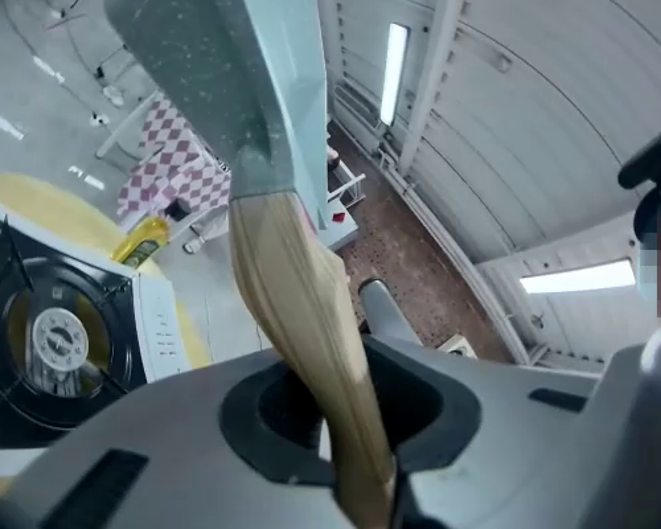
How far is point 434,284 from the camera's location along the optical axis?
264.2 centimetres

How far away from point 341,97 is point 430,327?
3818mm

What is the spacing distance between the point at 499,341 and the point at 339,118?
4.63m

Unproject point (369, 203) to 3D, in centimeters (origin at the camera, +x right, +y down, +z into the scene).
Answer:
(60.6, -95.2, 295.6)

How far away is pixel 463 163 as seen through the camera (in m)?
1.78

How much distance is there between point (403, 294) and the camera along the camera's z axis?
2698 mm

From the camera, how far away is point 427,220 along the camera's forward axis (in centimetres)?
252.9

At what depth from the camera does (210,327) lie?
4.210 ft

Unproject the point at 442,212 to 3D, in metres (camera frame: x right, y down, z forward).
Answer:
(1.743, -0.785, 2.764)

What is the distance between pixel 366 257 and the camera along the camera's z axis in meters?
2.86

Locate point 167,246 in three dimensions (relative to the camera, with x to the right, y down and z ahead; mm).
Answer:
(-1193, -97, 1241)

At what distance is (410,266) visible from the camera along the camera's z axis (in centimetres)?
274.2

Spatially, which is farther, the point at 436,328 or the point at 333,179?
the point at 333,179

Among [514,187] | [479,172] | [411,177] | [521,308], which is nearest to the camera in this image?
[514,187]

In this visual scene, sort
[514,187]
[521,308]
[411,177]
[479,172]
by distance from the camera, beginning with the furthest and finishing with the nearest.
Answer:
[411,177], [521,308], [479,172], [514,187]

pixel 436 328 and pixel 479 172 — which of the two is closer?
pixel 479 172

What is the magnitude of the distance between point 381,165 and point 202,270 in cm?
269.7

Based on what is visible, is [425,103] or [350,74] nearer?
[425,103]

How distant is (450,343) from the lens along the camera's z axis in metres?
2.39

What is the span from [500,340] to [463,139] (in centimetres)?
283.9

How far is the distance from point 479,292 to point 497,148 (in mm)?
1842

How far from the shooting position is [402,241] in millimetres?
2817

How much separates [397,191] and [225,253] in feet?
8.16
